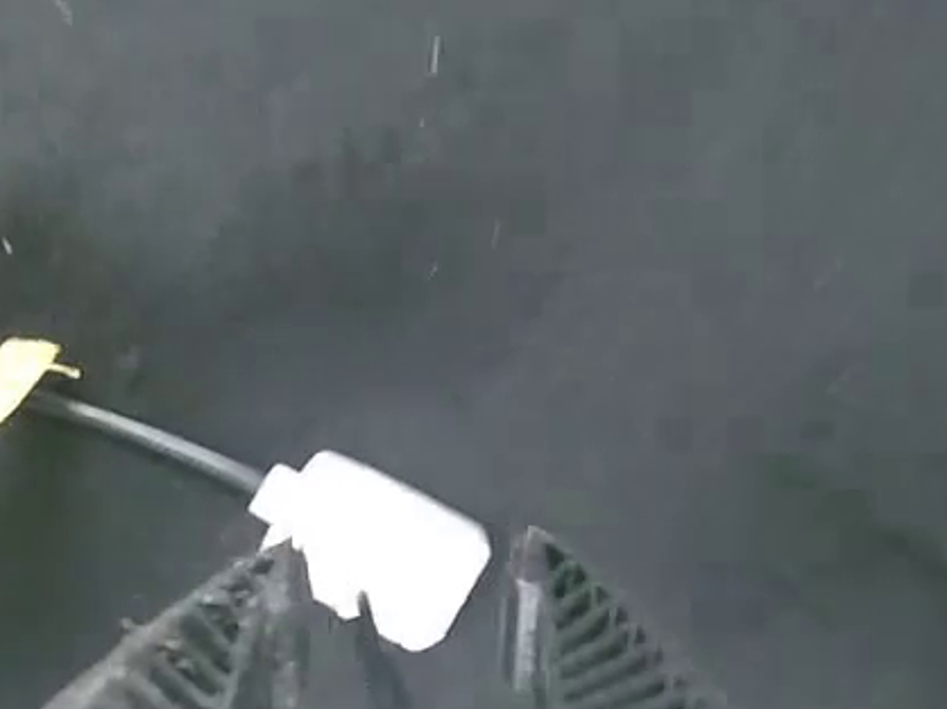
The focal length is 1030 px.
| the small white plug measured width | 37 millimeters |
| the small white plug span | 60 millimeters |
| the small white plug camera distance | 257 millimeters |
